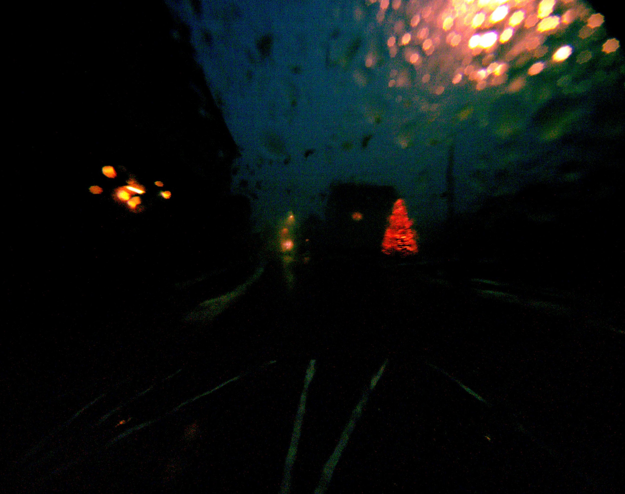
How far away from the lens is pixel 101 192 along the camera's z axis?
17.7 ft

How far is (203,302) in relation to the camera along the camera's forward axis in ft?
20.4

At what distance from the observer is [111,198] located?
18.6 feet

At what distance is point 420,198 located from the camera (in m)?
1.36

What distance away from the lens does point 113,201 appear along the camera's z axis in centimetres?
576

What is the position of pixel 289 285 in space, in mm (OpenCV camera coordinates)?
(-1036, 1537, 9242)

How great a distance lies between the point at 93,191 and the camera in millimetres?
5312

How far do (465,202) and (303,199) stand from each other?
42.7 ft

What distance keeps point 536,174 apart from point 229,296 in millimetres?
13491

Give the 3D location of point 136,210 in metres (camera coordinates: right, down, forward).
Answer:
(-5.32, -1.18, 6.60)

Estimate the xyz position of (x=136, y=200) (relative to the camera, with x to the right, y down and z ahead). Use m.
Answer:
(-5.34, -1.47, 6.62)

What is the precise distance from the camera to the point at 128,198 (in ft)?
20.7

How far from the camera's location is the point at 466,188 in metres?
1.23

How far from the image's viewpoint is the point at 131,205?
6.39 m
